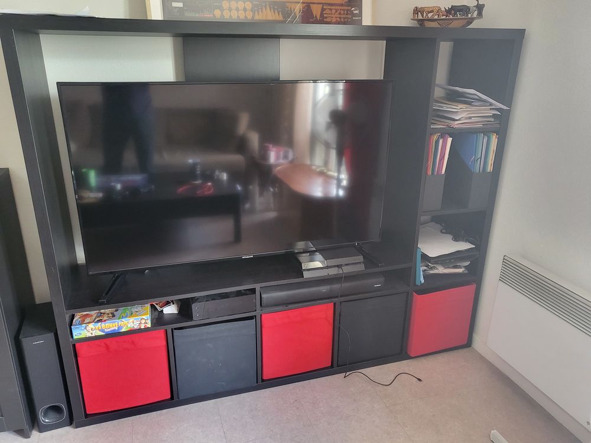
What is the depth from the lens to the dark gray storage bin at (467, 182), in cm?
204.6
